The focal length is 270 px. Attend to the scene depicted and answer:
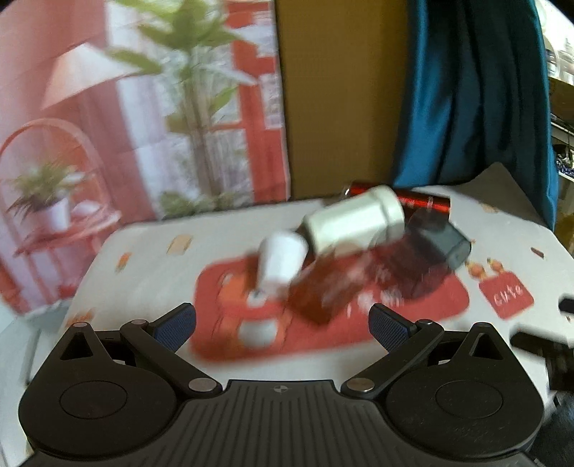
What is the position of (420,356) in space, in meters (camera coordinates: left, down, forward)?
(-0.044, 0.036, 0.070)

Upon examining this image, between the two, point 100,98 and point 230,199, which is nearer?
point 100,98

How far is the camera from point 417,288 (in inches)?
11.27

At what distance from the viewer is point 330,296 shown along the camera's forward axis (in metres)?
0.27

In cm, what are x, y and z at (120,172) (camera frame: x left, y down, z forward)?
(40.6, -17.4, 57.1)

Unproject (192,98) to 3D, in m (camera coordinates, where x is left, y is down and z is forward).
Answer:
(0.204, -0.328, 0.526)

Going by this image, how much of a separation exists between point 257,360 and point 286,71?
1.942 feet

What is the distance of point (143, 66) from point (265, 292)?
544 mm

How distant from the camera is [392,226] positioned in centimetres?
33.8

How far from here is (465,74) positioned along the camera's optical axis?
13.04 inches

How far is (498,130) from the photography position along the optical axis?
0.38 metres

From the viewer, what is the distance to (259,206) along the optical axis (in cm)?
51.7

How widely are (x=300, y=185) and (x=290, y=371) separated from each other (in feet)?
1.81

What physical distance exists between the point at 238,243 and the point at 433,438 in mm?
410

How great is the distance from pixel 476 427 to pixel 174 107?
667 mm

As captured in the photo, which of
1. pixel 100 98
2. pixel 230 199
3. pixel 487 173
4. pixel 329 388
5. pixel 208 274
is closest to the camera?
pixel 329 388

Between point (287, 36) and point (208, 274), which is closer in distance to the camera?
point (208, 274)

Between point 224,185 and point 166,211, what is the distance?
173 mm

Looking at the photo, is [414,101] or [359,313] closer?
[359,313]

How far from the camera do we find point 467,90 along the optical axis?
35.0 centimetres

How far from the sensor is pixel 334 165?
0.63 m

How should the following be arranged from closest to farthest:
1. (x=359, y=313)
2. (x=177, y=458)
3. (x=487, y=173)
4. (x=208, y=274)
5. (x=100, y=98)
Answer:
(x=177, y=458)
(x=359, y=313)
(x=208, y=274)
(x=100, y=98)
(x=487, y=173)

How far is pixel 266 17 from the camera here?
45.5 centimetres
